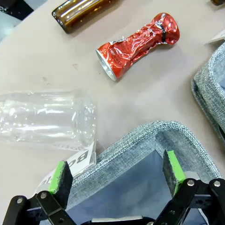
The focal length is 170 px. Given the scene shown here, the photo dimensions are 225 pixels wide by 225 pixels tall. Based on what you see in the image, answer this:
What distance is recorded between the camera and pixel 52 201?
0.279ft

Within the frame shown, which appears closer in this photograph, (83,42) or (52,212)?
(52,212)

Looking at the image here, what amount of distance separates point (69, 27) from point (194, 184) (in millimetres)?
269

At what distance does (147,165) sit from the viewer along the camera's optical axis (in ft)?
0.763

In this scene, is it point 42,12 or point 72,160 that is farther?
point 42,12

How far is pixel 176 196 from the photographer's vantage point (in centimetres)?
8.1

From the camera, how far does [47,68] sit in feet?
0.910

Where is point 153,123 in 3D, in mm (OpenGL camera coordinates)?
(44, -12, -180)

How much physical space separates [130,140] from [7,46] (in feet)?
1.071

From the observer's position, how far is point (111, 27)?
269 mm

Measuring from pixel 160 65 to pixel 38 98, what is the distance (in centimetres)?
21.0

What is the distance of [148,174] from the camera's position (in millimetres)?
231

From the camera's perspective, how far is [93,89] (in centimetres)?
26.1

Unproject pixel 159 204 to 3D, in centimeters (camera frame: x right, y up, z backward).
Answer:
(7.2, -13.8, -22.4)

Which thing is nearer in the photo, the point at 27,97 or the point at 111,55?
the point at 111,55

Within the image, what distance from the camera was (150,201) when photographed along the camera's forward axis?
8.93 inches

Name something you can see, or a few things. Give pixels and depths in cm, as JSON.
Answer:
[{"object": "red can", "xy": [138, 44], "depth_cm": 21.4}]

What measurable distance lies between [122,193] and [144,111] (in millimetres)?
127
